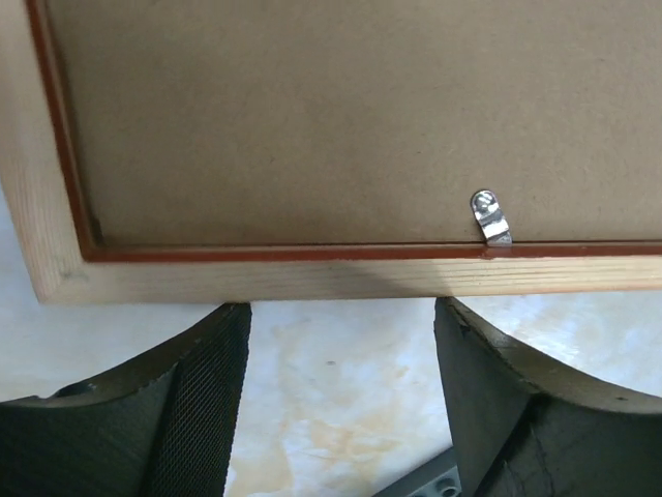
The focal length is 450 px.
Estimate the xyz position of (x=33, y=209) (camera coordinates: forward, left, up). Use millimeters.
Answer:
(123, 81, 11)

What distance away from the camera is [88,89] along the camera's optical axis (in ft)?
0.382

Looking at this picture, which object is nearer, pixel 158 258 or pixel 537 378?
pixel 537 378

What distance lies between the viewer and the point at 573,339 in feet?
0.601

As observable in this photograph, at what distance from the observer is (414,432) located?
198 mm

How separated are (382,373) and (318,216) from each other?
0.075 m

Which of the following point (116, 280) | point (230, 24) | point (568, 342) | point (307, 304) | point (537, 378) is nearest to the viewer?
point (537, 378)

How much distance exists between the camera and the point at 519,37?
123 millimetres

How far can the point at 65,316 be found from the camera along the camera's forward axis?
0.147 meters

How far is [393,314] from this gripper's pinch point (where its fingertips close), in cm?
2.4

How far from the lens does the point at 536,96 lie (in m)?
0.131

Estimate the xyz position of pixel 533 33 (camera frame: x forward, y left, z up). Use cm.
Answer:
(12.3, -5.7, 6.0)

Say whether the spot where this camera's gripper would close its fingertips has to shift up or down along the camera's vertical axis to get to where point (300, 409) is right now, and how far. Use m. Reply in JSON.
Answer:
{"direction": "down", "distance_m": 0.046}

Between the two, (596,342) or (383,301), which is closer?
(383,301)

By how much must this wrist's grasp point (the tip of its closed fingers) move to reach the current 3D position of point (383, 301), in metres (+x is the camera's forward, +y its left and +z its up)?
(0.012, -0.015, 0.000)

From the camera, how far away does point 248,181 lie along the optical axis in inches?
5.19

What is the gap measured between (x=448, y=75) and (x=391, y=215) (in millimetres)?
44

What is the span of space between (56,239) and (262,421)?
0.104 metres

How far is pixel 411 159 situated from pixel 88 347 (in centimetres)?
12.4

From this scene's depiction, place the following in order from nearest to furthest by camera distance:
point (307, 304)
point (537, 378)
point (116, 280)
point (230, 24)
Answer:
point (537, 378) < point (230, 24) < point (116, 280) < point (307, 304)

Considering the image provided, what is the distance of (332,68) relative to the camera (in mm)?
121

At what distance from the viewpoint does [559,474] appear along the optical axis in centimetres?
6.1

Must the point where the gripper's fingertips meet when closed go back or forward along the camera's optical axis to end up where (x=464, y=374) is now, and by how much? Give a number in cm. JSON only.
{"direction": "back", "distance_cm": 4.1}

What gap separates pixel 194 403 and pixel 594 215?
0.138 metres

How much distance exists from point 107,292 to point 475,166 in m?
0.119

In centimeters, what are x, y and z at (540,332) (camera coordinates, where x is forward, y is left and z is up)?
(17.9, -8.5, -3.4)

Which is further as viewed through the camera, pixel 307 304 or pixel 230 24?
pixel 307 304
